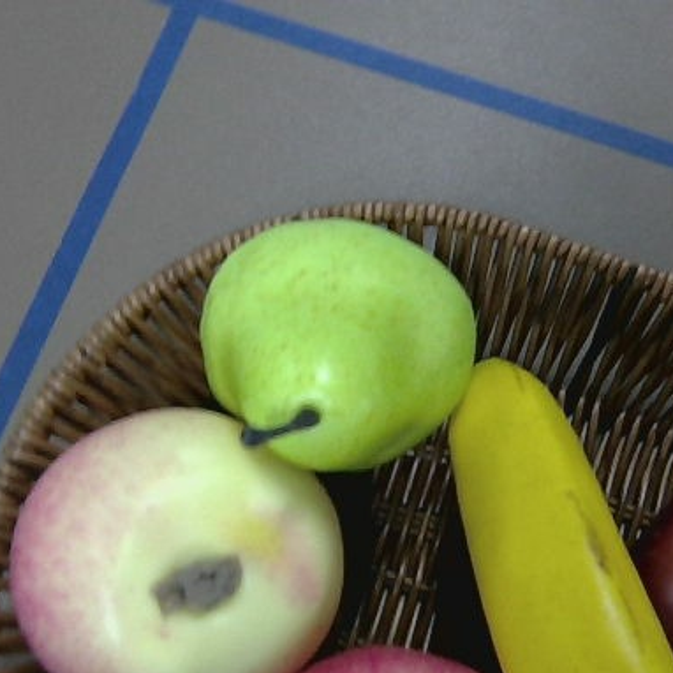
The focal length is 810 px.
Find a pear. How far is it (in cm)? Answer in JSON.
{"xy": [335, 335], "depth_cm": 19.6}
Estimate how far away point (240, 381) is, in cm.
20.2
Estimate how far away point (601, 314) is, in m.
0.258
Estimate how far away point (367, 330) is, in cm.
20.0
